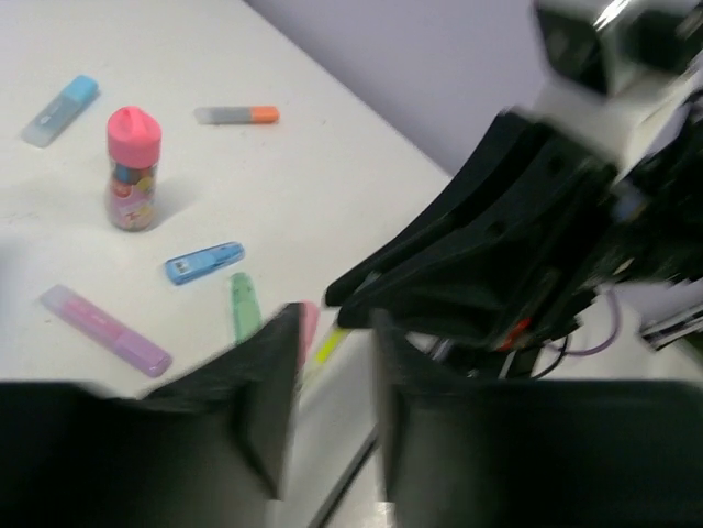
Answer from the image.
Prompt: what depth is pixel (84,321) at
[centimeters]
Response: Its depth is about 36.2 centimetres.

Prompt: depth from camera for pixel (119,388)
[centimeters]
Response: That's 35.6 centimetres.

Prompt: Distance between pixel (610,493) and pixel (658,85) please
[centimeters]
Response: They're about 18.8 centimetres apart.

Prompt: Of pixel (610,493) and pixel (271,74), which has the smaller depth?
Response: Looks like pixel (610,493).

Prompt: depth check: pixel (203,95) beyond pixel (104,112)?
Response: Yes.

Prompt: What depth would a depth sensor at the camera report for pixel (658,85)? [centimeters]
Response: About 16.4 centimetres from the camera.

